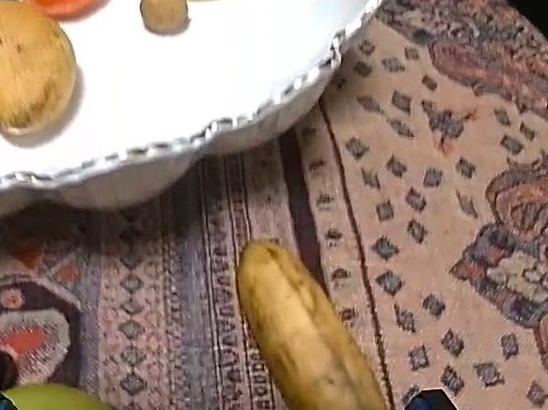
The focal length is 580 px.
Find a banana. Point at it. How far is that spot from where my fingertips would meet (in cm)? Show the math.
Where the fingertips would meet: pixel (213, 399), depth ≈ 12.9 cm
Banana: pixel (320, 372), depth ≈ 15.9 cm
Ahead = object depth − fingertip depth = 15.9 − 12.9 = 3.0 cm
Right of the fingertips ≈ 3.0 cm
Down from the fingertips ≈ 0.1 cm
Straight-line distance = √(ahead² + right² + down²) = √(3.0² + 3.0² + 0.1²) = 4.2 cm
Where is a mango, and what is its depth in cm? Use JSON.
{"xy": [13, 63], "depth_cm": 21.5}
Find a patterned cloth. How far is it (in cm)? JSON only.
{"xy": [483, 203], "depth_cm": 22.2}
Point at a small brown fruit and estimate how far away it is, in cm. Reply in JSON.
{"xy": [164, 7], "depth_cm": 25.4}
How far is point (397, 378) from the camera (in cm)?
18.3
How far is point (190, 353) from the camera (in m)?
0.192
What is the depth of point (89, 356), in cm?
19.0
